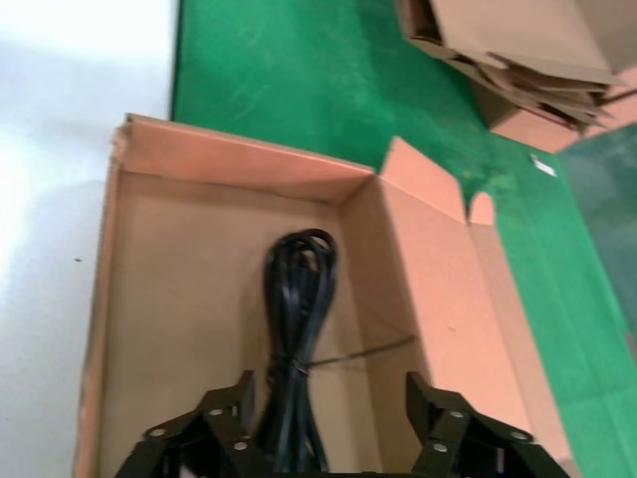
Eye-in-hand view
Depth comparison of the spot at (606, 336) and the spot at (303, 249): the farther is the spot at (606, 336).
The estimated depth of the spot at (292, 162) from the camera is 27.9cm.
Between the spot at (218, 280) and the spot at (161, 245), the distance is 4.2cm.
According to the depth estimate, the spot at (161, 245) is 24.7cm from the camera.
